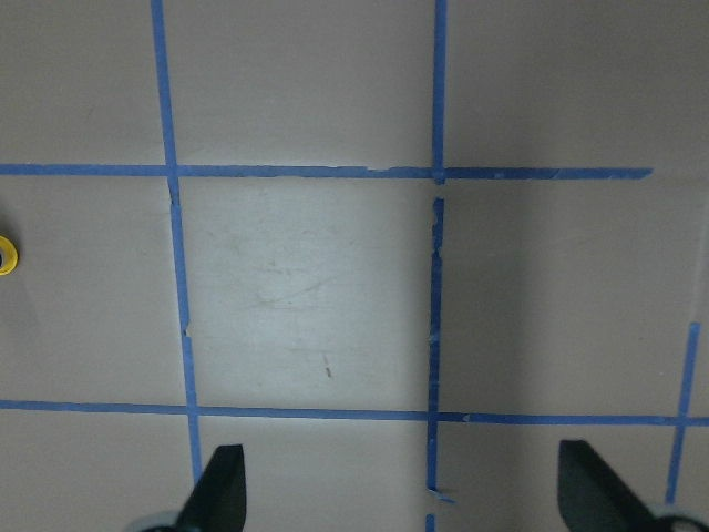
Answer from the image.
the point at x=150, y=124 depth estimate = 430 millimetres
spatial distance the point at x=239, y=334 to the point at x=458, y=398 = 213 millimetres
the point at x=630, y=170 distance from lens = 424 millimetres
the point at x=205, y=331 distance to camera = 475 millimetres
distance from camera to the point at x=80, y=442 = 511 millimetres
sensor-to-point at x=239, y=334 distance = 475 millimetres
point-to-point distance the point at x=205, y=331–the point at x=317, y=457 = 165 millimetres
camera-to-point at x=458, y=398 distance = 482 millimetres
